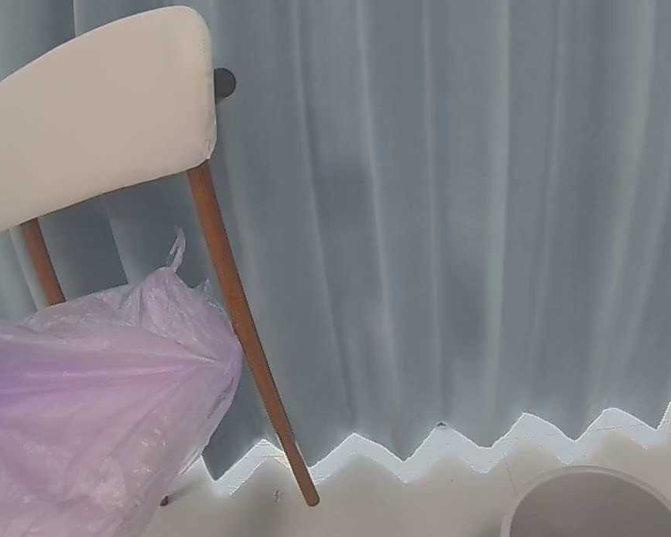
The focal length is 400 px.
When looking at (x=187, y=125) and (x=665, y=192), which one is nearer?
(x=187, y=125)

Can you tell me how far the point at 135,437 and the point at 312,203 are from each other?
0.480 metres

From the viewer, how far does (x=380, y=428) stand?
0.749 meters

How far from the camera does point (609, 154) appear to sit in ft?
1.754

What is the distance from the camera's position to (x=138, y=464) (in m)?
0.271

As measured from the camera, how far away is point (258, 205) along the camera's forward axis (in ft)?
2.090

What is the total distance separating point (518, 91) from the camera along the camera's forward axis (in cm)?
53.6

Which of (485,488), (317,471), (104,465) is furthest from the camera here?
(317,471)

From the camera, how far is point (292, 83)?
0.632 m

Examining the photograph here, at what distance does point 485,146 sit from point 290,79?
1.012 ft

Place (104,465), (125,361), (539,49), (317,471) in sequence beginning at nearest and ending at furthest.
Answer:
(104,465) → (125,361) → (539,49) → (317,471)

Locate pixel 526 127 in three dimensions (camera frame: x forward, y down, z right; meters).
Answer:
(0.559, -0.224, 0.269)

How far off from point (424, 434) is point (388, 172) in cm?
52.0

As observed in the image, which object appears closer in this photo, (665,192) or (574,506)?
(574,506)

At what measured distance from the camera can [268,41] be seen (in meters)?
0.593

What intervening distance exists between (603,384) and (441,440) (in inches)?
15.09

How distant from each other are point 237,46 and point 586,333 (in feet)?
2.371

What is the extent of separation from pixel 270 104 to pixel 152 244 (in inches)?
11.14

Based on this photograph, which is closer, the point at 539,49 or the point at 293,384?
the point at 539,49

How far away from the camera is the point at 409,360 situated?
2.247 ft

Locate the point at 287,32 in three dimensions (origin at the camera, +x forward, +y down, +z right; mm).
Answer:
(604, -358, -85)

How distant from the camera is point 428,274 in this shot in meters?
0.699

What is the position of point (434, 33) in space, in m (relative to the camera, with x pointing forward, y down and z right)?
(0.578, -0.360, 0.127)
